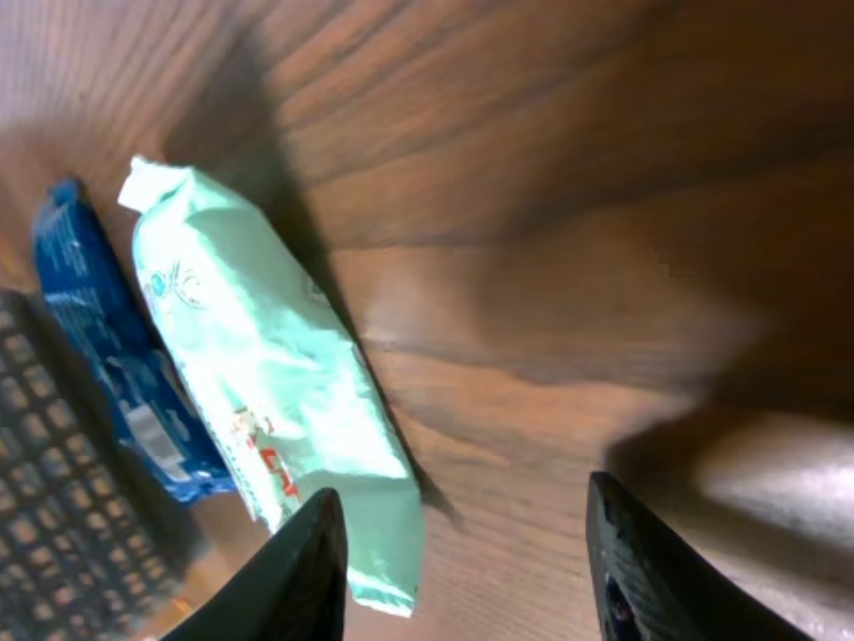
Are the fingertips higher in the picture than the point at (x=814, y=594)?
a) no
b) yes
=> b
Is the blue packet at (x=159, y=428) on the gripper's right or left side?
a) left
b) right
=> a
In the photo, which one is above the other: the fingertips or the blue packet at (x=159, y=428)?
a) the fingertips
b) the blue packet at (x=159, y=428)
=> b
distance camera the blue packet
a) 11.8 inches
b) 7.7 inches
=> a
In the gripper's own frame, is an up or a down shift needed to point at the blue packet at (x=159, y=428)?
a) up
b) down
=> b
